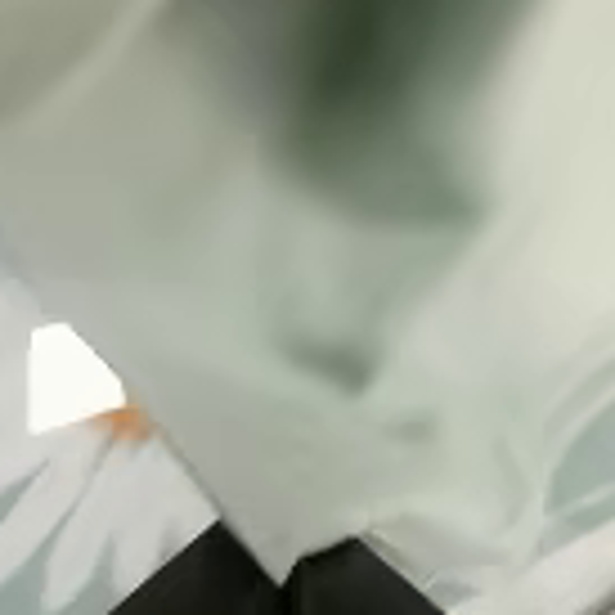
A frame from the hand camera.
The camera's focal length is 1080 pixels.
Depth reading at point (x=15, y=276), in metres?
0.195 m

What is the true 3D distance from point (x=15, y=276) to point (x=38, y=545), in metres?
0.067 m

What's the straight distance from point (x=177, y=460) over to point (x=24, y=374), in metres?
0.051 m

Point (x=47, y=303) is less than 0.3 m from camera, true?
yes

